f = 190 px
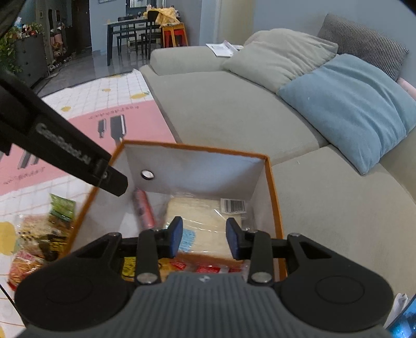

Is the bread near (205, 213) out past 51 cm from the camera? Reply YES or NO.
NO
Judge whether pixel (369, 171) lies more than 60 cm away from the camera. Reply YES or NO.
NO
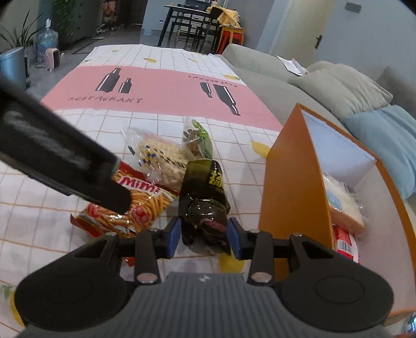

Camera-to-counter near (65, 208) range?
17.2 cm
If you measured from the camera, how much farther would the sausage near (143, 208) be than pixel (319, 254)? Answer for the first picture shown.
21.5 cm
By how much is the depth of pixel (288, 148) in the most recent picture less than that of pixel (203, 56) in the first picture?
68.2 cm
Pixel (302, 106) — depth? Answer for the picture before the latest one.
53.8 cm
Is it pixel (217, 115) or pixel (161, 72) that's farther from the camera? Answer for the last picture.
pixel (161, 72)
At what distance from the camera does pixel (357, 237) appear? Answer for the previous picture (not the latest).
26.9 cm
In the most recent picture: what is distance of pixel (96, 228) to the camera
15.0 cm
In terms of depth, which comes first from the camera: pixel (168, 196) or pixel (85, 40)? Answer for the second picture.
pixel (168, 196)
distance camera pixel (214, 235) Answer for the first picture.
24.7 cm
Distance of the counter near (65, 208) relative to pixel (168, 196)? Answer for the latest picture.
12.1 cm
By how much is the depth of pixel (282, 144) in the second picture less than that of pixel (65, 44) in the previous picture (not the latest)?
272.2 cm
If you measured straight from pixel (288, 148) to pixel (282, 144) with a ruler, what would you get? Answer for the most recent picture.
3.0 cm
